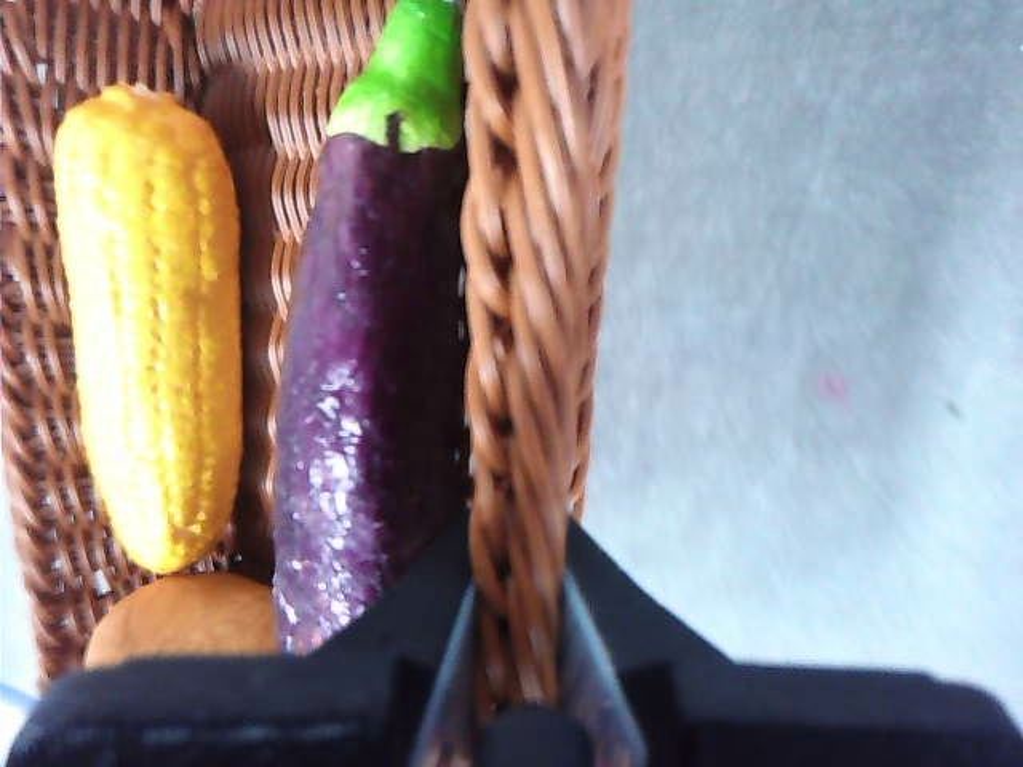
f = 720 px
1. Guess how far the yellow corn cob at <147, 208> is from the lens. Answer in inches.
7.0 inches.
2. What is the distance between the camera and the basket at <264, 67>? Answer in inches.
Maybe 7.6 inches.
3. dist the basket at <264, 67> to the yellow corn cob at <147, 208>? Answer in inches.
They're about 1.9 inches apart.
4. Sanity check: how long is the yellow corn cob at <147, 208> really? Answer in inches.
Around 5.0 inches, longest side.
